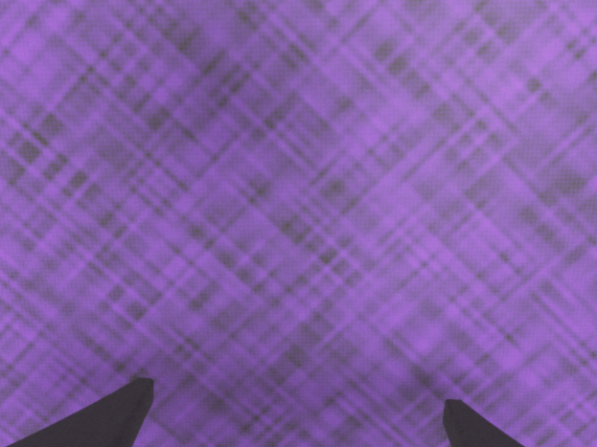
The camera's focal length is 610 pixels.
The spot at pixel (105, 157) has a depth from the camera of 0.141 m.
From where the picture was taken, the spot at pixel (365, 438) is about 0.161 m away.
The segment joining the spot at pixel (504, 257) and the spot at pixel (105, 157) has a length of 0.097 m.
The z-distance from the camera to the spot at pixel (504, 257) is 0.147 m.
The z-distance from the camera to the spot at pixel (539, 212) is 0.143 m.
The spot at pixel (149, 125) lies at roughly 0.139 m from the camera.
